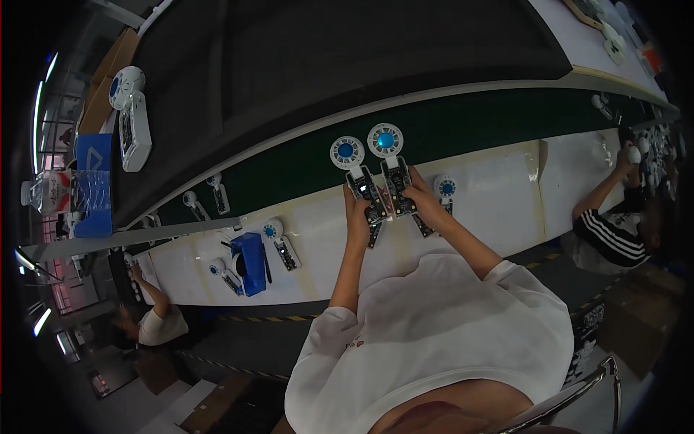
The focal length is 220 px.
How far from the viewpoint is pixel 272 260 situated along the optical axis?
697 millimetres

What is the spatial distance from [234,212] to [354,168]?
0.555 meters

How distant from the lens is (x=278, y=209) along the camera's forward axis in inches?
26.82

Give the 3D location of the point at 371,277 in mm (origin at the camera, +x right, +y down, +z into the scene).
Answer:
(47, 187, 629)

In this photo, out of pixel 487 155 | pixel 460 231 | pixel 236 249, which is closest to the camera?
pixel 460 231

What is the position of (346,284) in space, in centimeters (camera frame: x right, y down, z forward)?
(-1.7, 13.7, 41.9)

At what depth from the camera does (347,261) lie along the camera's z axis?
41.2cm

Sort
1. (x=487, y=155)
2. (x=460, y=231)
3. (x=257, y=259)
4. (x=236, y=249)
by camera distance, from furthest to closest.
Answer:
(x=257, y=259) → (x=236, y=249) → (x=487, y=155) → (x=460, y=231)

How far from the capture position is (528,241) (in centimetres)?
55.1

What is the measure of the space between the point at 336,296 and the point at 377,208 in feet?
0.643

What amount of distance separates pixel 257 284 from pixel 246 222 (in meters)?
0.213

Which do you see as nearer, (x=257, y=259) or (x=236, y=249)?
(x=236, y=249)

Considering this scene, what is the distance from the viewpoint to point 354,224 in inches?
15.25

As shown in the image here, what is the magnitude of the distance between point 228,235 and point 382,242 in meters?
0.553

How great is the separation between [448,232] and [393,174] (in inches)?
5.61

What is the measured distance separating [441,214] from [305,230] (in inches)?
17.11

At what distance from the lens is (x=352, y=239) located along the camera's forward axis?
39.9cm

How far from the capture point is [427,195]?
1.174 feet

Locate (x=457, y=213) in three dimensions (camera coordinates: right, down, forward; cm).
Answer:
(28.1, 0.0, 56.5)

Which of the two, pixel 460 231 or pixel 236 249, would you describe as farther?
pixel 236 249

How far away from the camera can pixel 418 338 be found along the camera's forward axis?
235mm

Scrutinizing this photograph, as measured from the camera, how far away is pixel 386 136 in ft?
1.185
